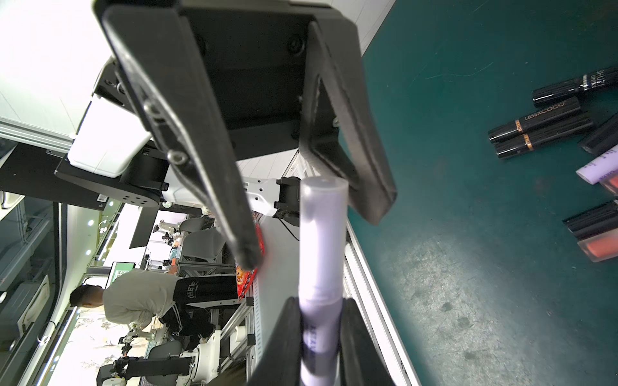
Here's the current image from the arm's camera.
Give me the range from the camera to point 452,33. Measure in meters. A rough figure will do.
0.39 meters
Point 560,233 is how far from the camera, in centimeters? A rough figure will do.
22 centimeters
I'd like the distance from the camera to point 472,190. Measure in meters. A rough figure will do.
0.30 meters
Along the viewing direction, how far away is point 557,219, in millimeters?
225 millimeters
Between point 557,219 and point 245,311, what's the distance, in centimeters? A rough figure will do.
82 centimeters
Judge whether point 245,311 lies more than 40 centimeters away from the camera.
yes
